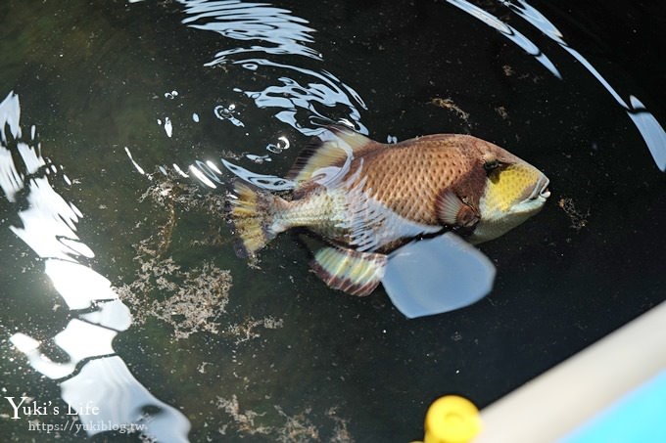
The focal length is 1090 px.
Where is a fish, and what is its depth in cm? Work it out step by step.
Pixel: (387, 199)
Endpoints: (231, 222), (548, 181)
Apparent span = √((548 - 231)² + (222 - 181)²) = 320 px
Real span ≈ 40.0 cm
Distance = focal length × real span / apparent span = 1090 × 40.0 / 320 = 136.2 cm
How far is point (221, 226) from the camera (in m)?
1.418
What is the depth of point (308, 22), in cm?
156.2
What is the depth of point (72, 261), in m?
1.388
